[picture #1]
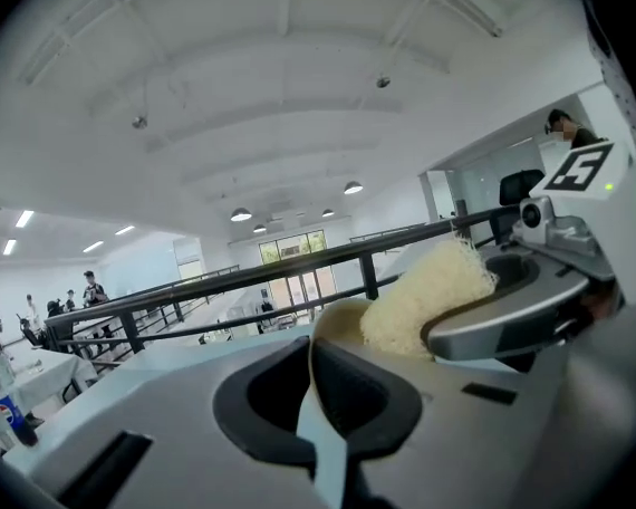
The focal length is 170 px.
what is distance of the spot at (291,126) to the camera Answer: 10.7 feet
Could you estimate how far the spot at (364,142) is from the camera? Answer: 14.2 feet
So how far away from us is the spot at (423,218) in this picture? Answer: 14.0 feet
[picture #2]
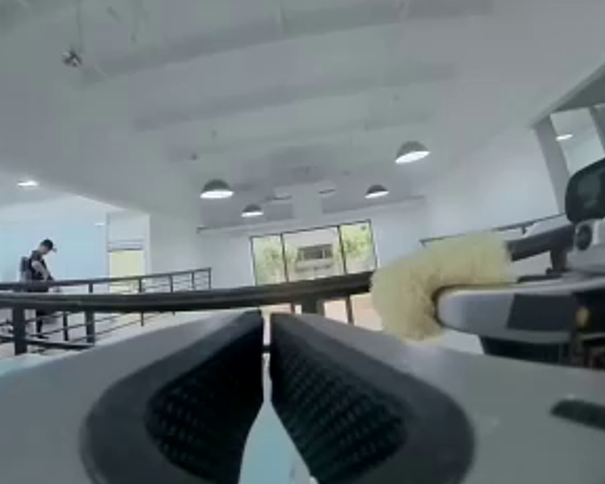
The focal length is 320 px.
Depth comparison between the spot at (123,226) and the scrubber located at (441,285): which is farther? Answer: the spot at (123,226)
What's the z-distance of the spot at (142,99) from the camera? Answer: 13.8 feet
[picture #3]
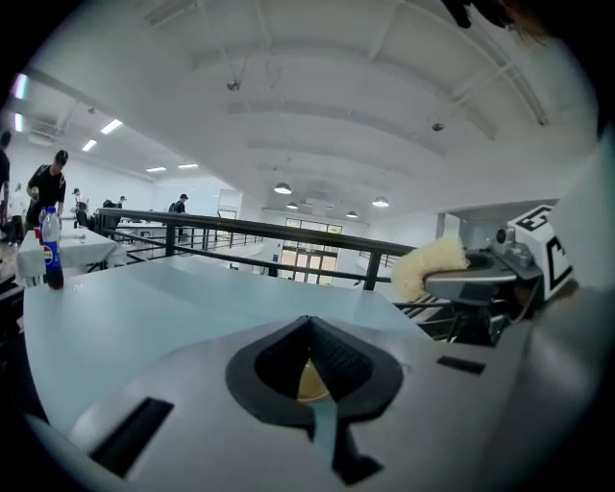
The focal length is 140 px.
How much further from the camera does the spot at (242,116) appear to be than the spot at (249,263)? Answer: 6.4 feet
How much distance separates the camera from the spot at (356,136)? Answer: 10.5 feet
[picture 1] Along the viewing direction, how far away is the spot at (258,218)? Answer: 22.8 feet
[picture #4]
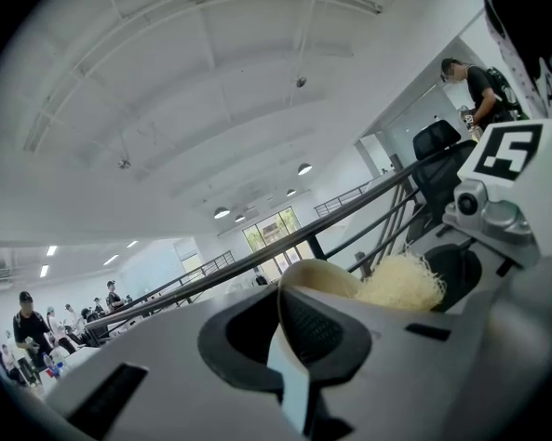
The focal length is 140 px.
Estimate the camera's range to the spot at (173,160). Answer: 10.0 feet
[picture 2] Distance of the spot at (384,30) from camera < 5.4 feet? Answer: no
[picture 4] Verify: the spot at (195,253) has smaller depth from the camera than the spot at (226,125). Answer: no
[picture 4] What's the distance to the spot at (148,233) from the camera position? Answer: 9.5 feet
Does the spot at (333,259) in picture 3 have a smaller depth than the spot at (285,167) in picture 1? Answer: no
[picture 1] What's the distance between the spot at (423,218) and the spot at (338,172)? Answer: 10.5 feet
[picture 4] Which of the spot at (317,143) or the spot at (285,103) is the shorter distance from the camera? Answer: the spot at (285,103)
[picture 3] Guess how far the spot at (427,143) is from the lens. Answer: 8.6 feet
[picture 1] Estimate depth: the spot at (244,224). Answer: 22.8 feet
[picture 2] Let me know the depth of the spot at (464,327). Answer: 0.6 feet
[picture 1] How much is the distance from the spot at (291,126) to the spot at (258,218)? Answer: 14.4 feet
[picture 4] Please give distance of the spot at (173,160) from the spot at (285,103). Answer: 10.7 feet
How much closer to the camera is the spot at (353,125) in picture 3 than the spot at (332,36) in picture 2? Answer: 2.4 feet
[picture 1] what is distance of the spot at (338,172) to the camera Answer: 18.5 feet
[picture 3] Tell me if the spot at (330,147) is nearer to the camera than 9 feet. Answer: no
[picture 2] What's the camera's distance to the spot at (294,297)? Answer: 4.1 feet
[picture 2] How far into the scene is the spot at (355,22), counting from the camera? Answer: 11.0 feet
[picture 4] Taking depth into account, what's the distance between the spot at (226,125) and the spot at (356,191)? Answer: 15.7 feet
